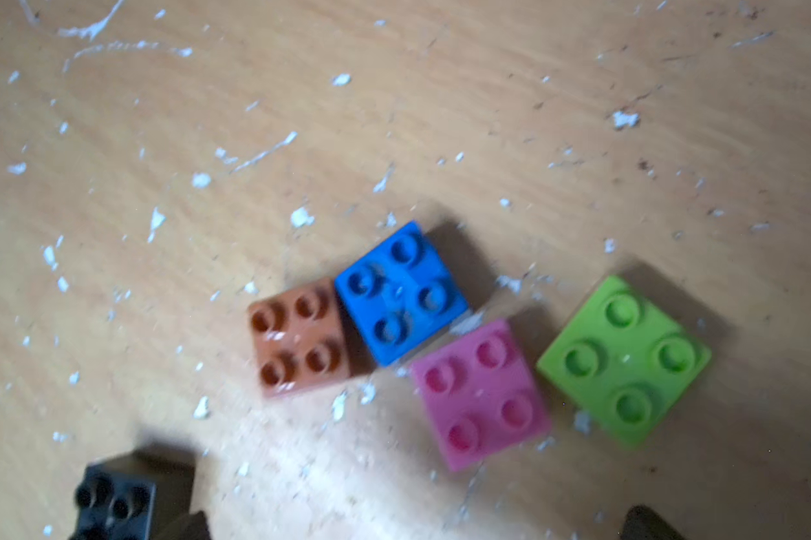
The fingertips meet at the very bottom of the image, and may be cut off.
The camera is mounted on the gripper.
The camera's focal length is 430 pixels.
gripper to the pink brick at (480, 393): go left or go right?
Right.
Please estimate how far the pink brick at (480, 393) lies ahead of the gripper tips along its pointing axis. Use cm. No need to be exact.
4 centimeters.
